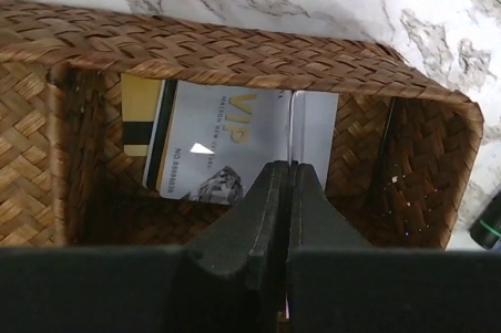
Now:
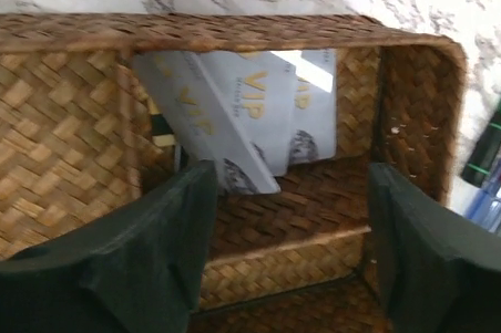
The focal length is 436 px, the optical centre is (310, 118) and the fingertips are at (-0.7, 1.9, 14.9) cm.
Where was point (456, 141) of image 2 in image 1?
[455, 210]
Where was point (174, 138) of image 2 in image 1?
[146, 150]
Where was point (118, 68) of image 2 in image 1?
[47, 86]
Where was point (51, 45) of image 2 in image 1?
out of view
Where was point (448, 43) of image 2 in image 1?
[461, 102]
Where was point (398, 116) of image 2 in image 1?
[400, 164]
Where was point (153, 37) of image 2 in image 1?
[96, 53]
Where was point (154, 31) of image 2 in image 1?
[104, 44]
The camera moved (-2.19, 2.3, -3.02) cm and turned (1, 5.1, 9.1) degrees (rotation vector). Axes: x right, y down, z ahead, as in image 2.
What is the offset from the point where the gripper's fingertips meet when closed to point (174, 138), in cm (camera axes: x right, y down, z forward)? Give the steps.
In image 1: (146, 150)
Lens distortion: small
Without the rotation = (146, 150) rotated by (-1, -5.1, -9.1) degrees = (108, 189)
Shift in x = 108 - 174 = -66 px
Pixels from centre = 108 - 310 = -202 px
Depth = (focal length * move right - pixels from centre * move ahead) / shift = (436 * (-2.19) - (-202) * (-3.02)) / (-66) = (-954.84 - 610.04) / (-66) = -1564.88 / (-66) = 23.7 cm
Right of the camera = (x - centre x) * depth / focal length = (174 - 310) * 23.7 / 436 = -7.4 cm
Down from the camera = (y - centre y) * depth / focal length = (138 - 118) * 23.7 / 436 = 1.1 cm
From the fingertips = (right, down, depth) - fingertips = (-7.4, 1.1, 23.7) - (-0.7, 1.9, 14.9) = (-6.7, -0.8, 8.8) cm
Between the fingers? no
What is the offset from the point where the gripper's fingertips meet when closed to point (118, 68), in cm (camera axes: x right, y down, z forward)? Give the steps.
In image 1: (47, 86)
Lens distortion: small
Without the rotation = (47, 86) rotated by (-1, -5.1, -9.1) degrees = (-10, 140)
Shift in x = -10 - 118 = -128 px
Pixels from centre = -10 - 310 = -320 px
Depth = (focal length * move right - pixels from centre * move ahead) / shift = (436 * (-2.19) - (-320) * (-3.02)) / (-128) = (-954.84 - 966.4) / (-128) = -1921.24 / (-128) = 15.0 cm
Right of the camera = (x - centre x) * depth / focal length = (118 - 310) * 15.0 / 436 = -6.6 cm
Down from the camera = (y - centre y) * depth / focal length = (68 - 118) * 15.0 / 436 = -1.7 cm
From the fingertips = (right, down, depth) - fingertips = (-6.6, -1.7, 15.0) - (-0.7, 1.9, 14.9) = (-5.9, -3.6, 0.1) cm
Between the fingers? no
